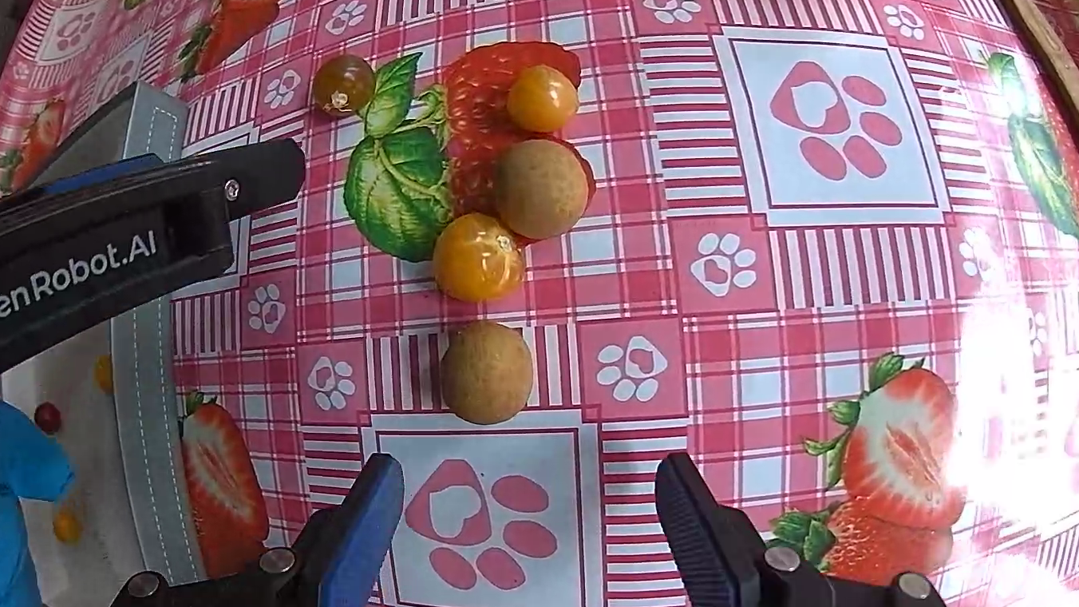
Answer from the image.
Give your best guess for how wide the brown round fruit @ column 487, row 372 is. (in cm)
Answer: 2.5cm
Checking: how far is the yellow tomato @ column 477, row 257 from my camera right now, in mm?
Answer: 127mm
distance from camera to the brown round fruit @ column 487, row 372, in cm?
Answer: 12.4cm
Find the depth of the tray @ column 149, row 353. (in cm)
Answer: 16.1cm
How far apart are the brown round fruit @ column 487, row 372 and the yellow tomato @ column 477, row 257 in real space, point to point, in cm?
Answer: 3.0cm
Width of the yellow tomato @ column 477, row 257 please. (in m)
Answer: 0.024m
